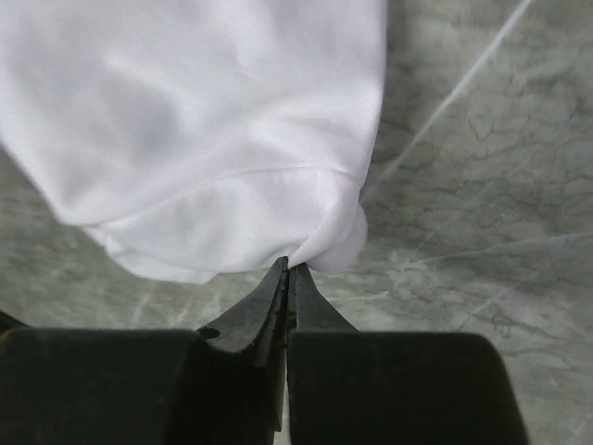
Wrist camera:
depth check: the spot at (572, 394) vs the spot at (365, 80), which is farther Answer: The spot at (572, 394).
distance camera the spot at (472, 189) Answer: 15.0 centimetres.
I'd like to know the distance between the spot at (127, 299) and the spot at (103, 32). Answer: 19.9 centimetres.
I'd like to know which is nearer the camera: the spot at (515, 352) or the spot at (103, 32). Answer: The spot at (103, 32).
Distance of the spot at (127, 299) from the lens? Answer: 27.7 centimetres.
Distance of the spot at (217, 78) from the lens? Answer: 13.9 centimetres.
